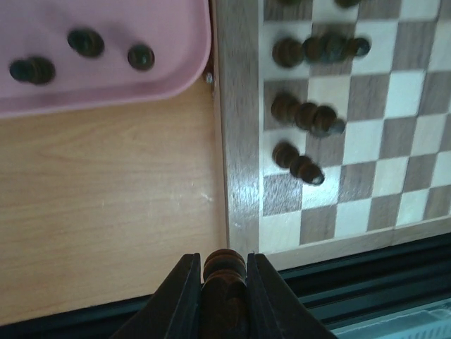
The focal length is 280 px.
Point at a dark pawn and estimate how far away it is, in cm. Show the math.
Location: (36, 70)
Endpoints: (31, 58), (34, 84)
Span in pixels = sqrt((34 - 31)^2 + (84 - 58)^2) = 26 px
True span ≈ 1.3 cm
Distance from the camera = focal length * true span / span in pixels = 280 * 1.3 / 26 = 14.0 cm
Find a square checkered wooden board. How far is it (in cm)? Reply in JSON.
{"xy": [387, 167], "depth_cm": 20.7}
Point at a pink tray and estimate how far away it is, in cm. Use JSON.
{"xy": [35, 26], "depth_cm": 14.6}
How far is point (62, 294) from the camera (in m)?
0.205
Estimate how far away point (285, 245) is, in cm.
20.9
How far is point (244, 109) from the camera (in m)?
0.166
